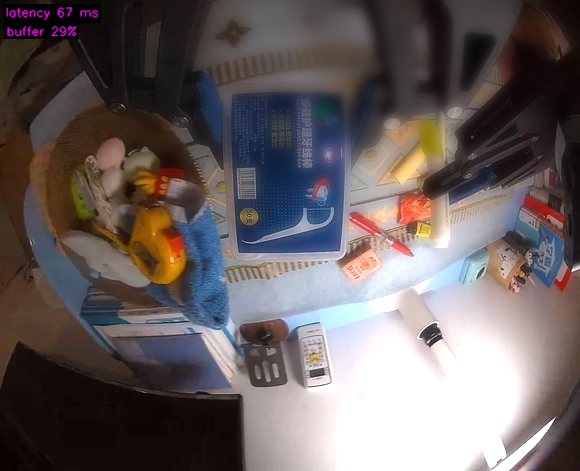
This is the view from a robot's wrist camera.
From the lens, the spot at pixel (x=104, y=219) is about 0.199 meters away.
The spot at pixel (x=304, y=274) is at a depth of 0.348 meters.
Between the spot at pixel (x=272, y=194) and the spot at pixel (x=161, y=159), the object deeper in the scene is the spot at pixel (x=161, y=159).
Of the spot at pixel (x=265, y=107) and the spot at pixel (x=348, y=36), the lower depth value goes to the spot at pixel (x=265, y=107).
